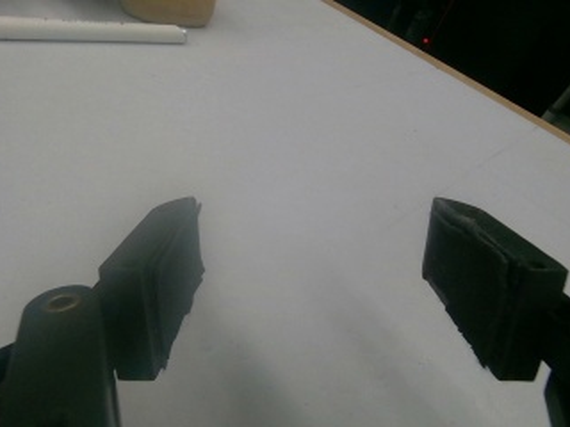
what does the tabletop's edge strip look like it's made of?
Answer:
Wood or wood-look trim
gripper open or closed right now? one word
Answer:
Open
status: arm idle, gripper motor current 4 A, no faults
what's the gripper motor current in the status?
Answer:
The gripper motor current is 4 A.
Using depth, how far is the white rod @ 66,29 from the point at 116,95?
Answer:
7.2 centimetres.
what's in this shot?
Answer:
A pair of dark gripper fingers sits over a pale tabletop, with a white pen-like stick and part of a tan object near the top left.
